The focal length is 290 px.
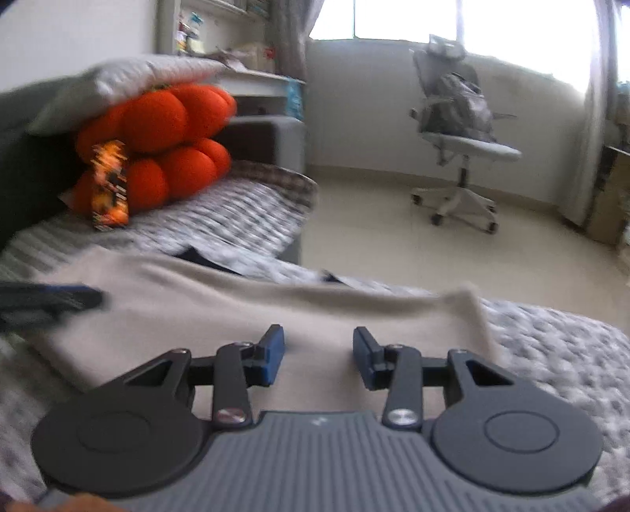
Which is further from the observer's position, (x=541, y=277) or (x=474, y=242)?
(x=474, y=242)

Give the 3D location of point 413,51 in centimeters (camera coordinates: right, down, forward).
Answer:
(55.6, -121.1, 129.5)

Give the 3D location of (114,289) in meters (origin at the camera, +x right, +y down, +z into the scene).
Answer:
(-0.171, 0.024, 0.204)

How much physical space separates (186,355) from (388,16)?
7.698 ft

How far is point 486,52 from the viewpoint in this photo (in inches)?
55.30

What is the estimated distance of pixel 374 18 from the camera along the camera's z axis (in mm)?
1530

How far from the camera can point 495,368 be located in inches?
2.78

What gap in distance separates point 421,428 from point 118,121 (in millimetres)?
585

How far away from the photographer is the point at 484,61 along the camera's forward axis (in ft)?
4.677

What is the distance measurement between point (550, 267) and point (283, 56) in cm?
205.2

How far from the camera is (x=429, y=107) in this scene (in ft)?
4.322

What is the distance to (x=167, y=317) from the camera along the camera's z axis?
0.159 meters

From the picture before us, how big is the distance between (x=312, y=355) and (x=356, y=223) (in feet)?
4.275

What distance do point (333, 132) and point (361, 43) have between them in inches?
28.67

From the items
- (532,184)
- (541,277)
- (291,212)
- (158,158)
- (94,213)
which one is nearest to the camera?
(94,213)

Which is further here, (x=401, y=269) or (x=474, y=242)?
(x=474, y=242)

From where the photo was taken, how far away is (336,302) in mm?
204

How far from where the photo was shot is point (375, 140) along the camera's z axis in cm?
195.7

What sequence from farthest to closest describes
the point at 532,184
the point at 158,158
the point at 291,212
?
the point at 532,184 > the point at 291,212 > the point at 158,158

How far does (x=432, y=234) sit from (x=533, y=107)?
140.3 cm

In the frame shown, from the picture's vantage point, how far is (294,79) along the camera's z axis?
5.137 feet

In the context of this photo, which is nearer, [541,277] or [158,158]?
[158,158]

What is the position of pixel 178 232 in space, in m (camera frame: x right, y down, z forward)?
(-0.206, -0.043, 0.402)
